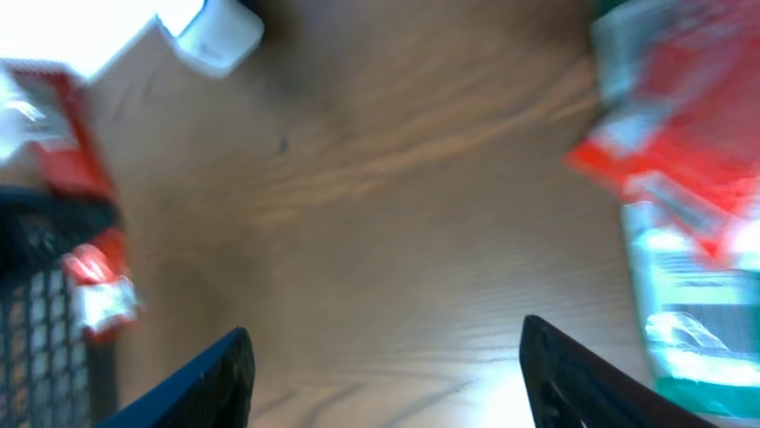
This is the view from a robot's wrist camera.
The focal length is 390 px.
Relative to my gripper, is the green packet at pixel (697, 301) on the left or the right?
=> right
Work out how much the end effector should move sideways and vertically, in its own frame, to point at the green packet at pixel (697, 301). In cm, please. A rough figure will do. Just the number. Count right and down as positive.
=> (19, 7)
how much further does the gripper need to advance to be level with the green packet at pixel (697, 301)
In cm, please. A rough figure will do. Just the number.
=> 12
